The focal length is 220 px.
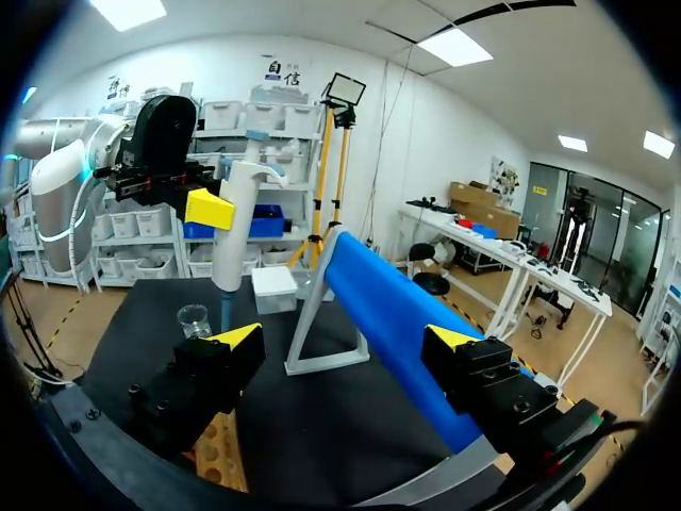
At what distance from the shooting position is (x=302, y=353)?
0.411 metres

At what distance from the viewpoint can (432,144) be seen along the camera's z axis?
105.00 inches

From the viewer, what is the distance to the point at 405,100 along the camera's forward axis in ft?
7.577

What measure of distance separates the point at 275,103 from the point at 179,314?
5.431ft

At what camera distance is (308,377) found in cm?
35.5

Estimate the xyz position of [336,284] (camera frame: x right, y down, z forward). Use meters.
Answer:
(-0.010, 0.043, 0.265)

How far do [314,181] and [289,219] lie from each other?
19.89 inches

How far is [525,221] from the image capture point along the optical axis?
4.235 m

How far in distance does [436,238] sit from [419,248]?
157.1cm

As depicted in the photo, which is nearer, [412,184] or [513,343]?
[513,343]

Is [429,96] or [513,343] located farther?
[429,96]

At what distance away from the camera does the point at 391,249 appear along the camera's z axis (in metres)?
2.987

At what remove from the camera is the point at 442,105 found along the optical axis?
8.233 ft

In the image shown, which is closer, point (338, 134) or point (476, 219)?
point (338, 134)

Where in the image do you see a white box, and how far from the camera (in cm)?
(273, 284), 52.9 cm

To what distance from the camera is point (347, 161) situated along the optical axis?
7.637ft

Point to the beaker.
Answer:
[195, 317]

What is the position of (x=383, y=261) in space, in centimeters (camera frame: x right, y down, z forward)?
(3.7, 1.2, 21.5)

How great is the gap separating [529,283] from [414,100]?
303.3cm
